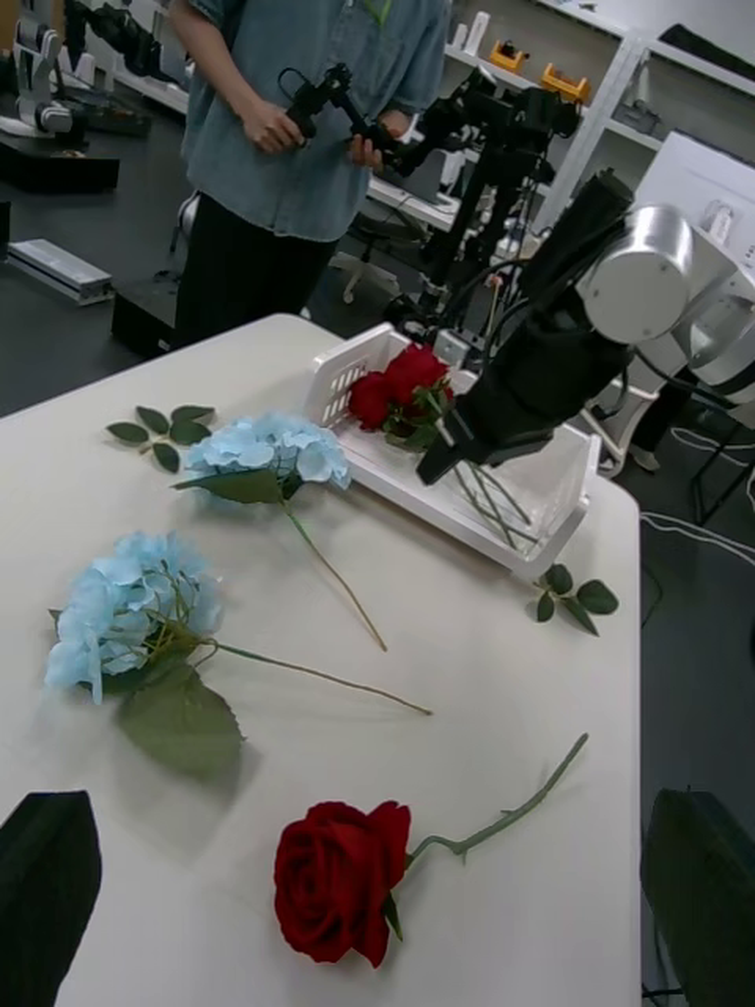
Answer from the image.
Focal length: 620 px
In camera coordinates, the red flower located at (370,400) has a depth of 84.9 centimetres.
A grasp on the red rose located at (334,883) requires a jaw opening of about 7.2 centimetres.
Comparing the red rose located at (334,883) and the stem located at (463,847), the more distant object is the stem.
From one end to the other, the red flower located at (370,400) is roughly 7.6 centimetres.
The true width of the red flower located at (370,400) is 5.1 centimetres.
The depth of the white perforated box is 74.5 centimetres.
